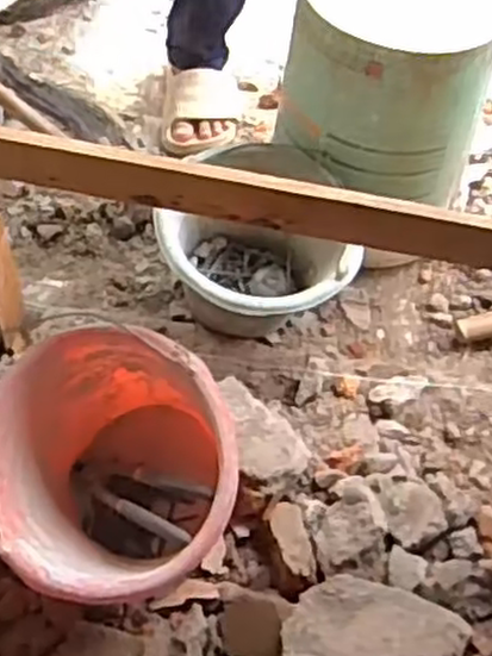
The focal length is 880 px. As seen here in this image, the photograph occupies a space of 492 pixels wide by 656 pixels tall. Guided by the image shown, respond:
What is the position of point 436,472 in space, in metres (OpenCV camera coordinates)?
(0.221, 0.165, 1.036)

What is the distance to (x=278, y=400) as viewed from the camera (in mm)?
1117

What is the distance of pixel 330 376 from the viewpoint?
1106mm

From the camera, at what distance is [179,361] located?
813 mm

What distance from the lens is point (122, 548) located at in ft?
3.133

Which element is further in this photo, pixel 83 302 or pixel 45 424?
pixel 83 302

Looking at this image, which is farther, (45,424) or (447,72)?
(447,72)

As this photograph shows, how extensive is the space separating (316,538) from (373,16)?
62.5 cm

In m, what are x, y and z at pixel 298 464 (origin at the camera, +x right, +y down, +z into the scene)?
(0.058, 0.148, 0.981)

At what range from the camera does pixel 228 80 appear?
1.504m

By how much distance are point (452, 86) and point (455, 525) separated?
52.2 cm

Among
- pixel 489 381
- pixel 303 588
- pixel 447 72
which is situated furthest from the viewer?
pixel 489 381

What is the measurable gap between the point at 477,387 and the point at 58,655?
1.977 ft

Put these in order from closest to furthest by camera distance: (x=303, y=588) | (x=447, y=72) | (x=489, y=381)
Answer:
1. (x=303, y=588)
2. (x=447, y=72)
3. (x=489, y=381)

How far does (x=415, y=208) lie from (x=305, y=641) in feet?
1.346

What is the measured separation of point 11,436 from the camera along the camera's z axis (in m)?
0.880

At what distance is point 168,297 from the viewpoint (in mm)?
1233

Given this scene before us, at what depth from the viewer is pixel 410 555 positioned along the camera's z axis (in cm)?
96.2

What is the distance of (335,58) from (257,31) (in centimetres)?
68.8

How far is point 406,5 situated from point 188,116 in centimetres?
48.1

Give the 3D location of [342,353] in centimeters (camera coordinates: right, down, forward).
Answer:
(13.0, 3.2, 119.0)

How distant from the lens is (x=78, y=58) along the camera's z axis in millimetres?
1617

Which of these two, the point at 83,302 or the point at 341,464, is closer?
the point at 341,464
